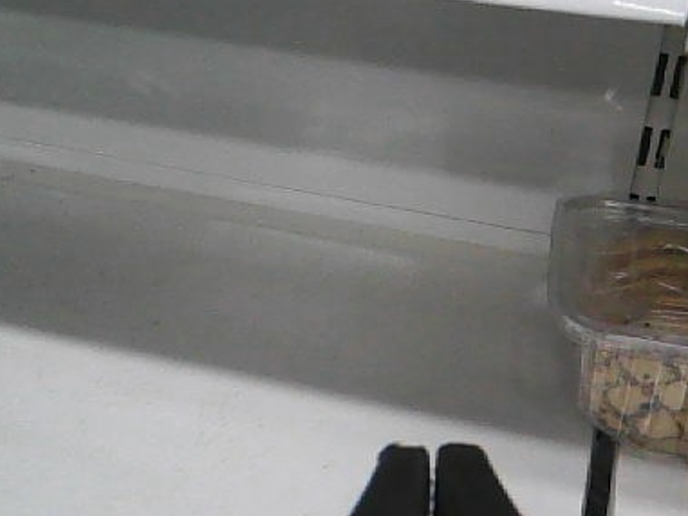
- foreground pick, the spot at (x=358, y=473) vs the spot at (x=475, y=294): spot at (x=358, y=473)
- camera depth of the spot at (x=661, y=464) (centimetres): 46
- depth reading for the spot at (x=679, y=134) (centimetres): 58
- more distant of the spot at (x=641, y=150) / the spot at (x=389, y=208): spot at (x=389, y=208)
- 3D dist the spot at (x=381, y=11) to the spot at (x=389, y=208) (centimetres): 15
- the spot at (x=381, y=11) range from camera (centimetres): 61
